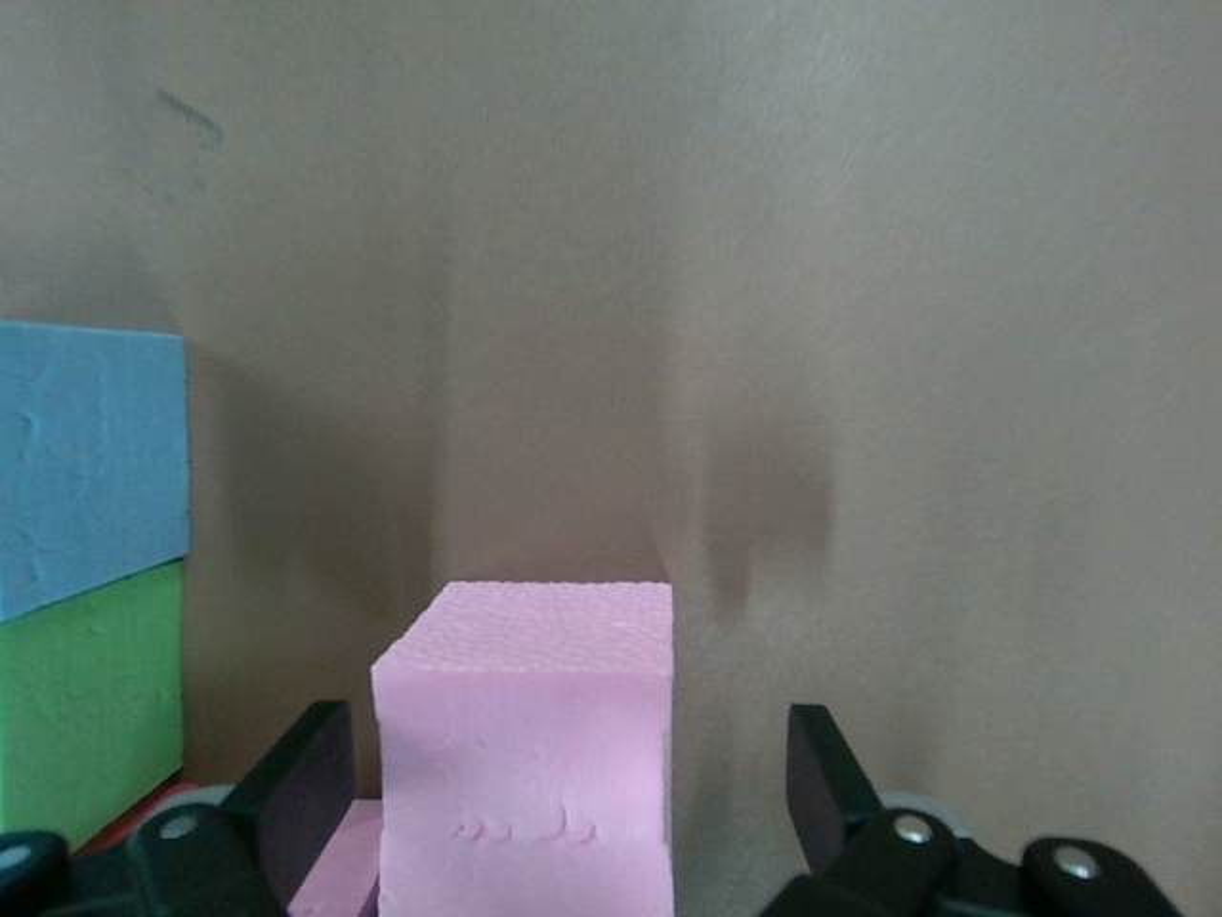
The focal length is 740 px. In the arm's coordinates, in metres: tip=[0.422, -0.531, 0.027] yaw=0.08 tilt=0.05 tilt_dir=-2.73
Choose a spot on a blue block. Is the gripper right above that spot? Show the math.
Blue block: pixel (90, 400)
Where the gripper would land: (570, 746)
Offset right in the image ≈ -0.107 m
Offset up in the image ≈ 0.078 m
Image right, in the arm's axes = (cos(yaw), sin(yaw)) = (cos(0.08), sin(0.08)) = (0.997, 0.080)
Image up, in the arm's axes = (-sin(yaw), cos(yaw)) = (-0.080, 0.997)
Move = offset right * image right + offset up * image up = -0.107 * (0.997, 0.080) + 0.078 * (-0.080, 0.997) = (-0.113, 0.069) m
Goal = tip + move = (0.422, -0.531) + (-0.113, 0.069) = (0.309, -0.462) m
Length of the move = sqrt((-0.113)^2 + 0.069^2) = 0.132 m
Lined up (within 0.02 m)? 0.132 >= 0.02, so no
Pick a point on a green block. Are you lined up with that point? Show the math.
Green block: pixel (90, 663)
Where the gripper would land: (570, 746)
Offset right in the image ≈ -0.114 m
Offset up in the image ≈ 0.016 m
Image right, in the arm's axes = (cos(yaw), sin(yaw)) = (cos(0.08), sin(0.08)) = (0.997, 0.080)
Image up, in the arm's axes = (-sin(yaw), cos(yaw)) = (-0.080, 0.997)
Move = offset right * image right + offset up * image up = -0.114 * (0.997, 0.080) + 0.016 * (-0.080, 0.997) = (-0.115, 0.007) m
Goal = tip + move = (0.422, -0.531) + (-0.115, 0.007) = (0.307, -0.524) m
Length of the move = sqrt((-0.115)^2 + 0.007^2) = 0.115 m
Lined up (within 0.02 m)? 0.115 >= 0.02, so no
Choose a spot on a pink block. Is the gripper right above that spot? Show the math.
Pink block: pixel (524, 696)
Where the gripper would land: (570, 746)
Offset right in the image ≈ -0.004 m
Offset up in the image ≈ 0.023 m
Image right, in the arm's axes = (cos(yaw), sin(yaw)) = (cos(0.08), sin(0.08)) = (0.997, 0.080)
Image up, in the arm's axes = (-sin(yaw), cos(yaw)) = (-0.080, 0.997)
Move = offset right * image right + offset up * image up = -0.004 * (0.997, 0.080) + 0.023 * (-0.080, 0.997) = (-0.006, 0.023) m
Goal = tip + move = (0.422, -0.531) + (-0.006, 0.023) = (0.416, -0.508) m
Length of the move = sqrt((-0.006)^2 + 0.023^2) = 0.024 m
Lined up (within 0.02 m)? 0.024 >= 0.02, so no
